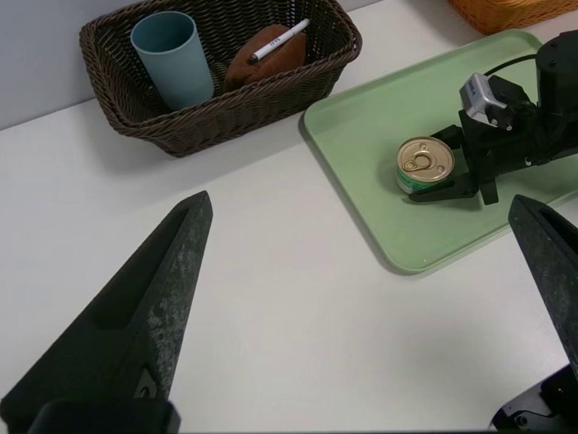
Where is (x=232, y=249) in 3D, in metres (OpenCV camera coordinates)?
(-0.062, 0.036, 0.461)

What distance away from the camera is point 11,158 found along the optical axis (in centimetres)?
56.0

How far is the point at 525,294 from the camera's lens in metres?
0.396

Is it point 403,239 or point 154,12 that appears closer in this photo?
point 403,239

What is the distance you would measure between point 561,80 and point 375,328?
291 millimetres

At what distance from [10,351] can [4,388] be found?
36 mm

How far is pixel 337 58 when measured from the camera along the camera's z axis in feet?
1.474

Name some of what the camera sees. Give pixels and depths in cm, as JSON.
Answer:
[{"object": "can", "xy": [424, 162], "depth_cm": 44.7}, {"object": "tray", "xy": [369, 115], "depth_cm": 53.1}]

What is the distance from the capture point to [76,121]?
581mm

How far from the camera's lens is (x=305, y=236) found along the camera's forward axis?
0.459 metres

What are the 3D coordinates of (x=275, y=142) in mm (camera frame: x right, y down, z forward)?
(-16, -97, 528)

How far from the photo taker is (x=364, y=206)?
0.466m

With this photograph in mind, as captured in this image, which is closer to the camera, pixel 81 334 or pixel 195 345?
pixel 81 334

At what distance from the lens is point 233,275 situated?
44.5 centimetres

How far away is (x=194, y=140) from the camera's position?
50.1 centimetres

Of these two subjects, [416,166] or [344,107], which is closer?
[416,166]

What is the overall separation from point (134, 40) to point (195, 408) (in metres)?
0.393

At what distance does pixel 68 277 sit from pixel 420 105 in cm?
47.7
